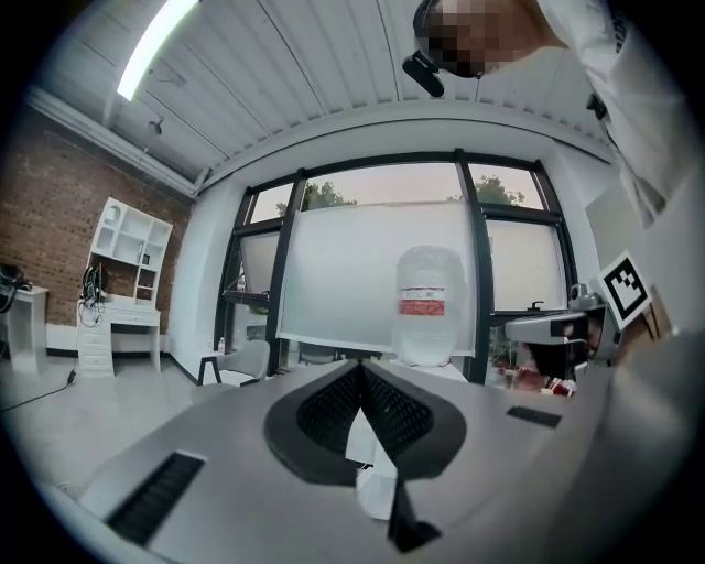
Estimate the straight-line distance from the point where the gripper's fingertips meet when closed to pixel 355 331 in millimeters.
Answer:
1190

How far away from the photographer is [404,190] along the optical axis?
1.36 meters

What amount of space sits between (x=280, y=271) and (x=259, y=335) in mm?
777

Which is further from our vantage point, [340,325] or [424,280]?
[340,325]

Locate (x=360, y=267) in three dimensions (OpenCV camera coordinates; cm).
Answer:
(2.9, -10.2, 132.2)

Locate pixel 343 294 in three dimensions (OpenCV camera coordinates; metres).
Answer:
(-0.112, 0.120, 1.325)

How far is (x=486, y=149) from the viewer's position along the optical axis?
3.562ft

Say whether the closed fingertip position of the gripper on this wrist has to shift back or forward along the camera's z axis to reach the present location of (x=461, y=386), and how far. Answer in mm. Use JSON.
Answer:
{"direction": "back", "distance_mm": 48}

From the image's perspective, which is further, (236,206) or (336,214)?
(236,206)

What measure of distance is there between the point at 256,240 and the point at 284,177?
2.801 ft

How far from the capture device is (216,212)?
5.257 ft

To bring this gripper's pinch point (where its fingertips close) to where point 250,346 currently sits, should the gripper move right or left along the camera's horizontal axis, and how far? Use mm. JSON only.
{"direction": "left", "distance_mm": 790}

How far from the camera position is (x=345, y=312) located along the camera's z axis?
1.30 meters

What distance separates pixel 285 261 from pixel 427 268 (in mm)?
1335

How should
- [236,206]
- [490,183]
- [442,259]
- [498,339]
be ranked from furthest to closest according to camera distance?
1. [236,206]
2. [490,183]
3. [498,339]
4. [442,259]

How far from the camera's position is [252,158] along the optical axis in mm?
1500

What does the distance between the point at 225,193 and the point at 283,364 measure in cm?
215.3

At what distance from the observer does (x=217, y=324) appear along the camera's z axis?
1.59m

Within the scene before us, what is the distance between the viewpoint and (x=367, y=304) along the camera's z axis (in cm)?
125.6

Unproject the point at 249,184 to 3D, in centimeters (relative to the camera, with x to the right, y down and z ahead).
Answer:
(-147.2, -130.7, 185.8)

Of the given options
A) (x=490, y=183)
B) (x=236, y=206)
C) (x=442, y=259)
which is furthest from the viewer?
(x=236, y=206)

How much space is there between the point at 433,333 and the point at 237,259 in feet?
7.29

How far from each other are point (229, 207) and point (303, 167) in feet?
3.50

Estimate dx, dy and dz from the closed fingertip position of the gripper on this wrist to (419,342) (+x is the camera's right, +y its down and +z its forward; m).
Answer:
(0.209, 0.165, 0.432)

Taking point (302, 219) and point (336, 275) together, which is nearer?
point (336, 275)

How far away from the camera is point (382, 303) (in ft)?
4.02

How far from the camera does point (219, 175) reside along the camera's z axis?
1.70 meters
